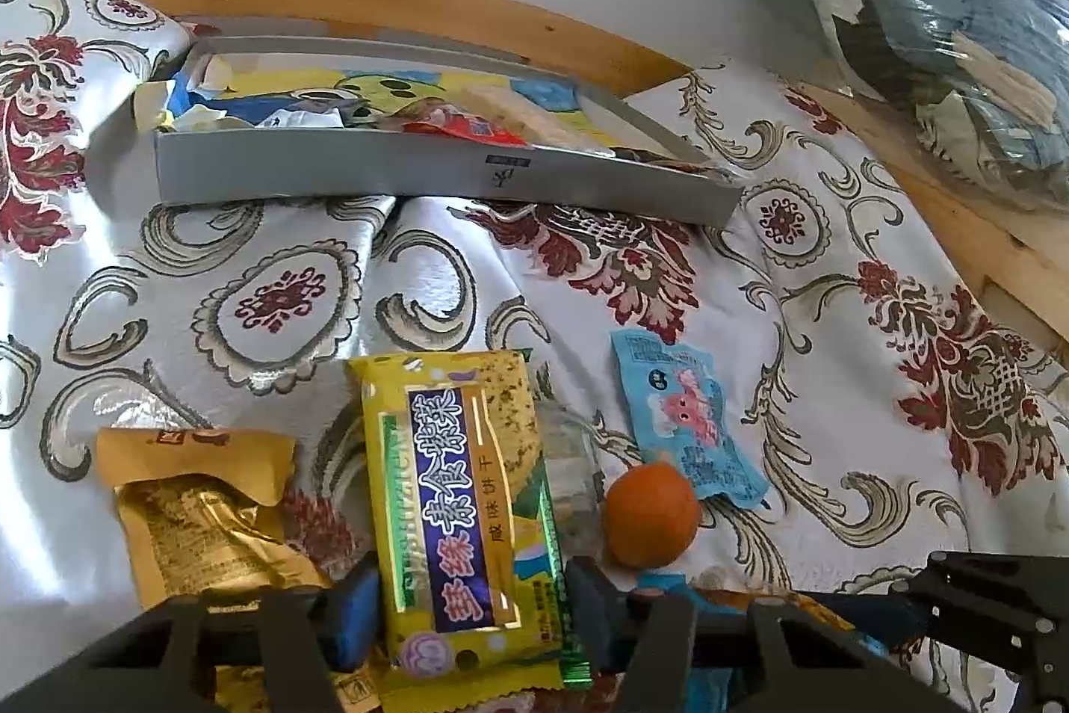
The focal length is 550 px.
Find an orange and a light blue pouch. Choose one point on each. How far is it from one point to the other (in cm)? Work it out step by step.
Orange: pixel (649, 513), depth ~ 17.9 cm
Light blue pouch: pixel (674, 395), depth ~ 23.1 cm
Offset across the image ~ 5.2 cm
Depth offset = 23.1 - 17.9 = 5.2 cm
Distance = sqrt(offset across the image**2 + depth offset**2) = sqrt(5.2**2 + 5.2**2) = 7.4 cm
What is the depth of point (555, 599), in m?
0.145
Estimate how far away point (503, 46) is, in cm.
42.7
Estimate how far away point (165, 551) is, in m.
0.133
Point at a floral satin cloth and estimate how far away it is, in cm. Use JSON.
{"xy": [906, 429], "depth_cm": 23.8}
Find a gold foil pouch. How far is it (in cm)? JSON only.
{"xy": [196, 496], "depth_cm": 14.2}
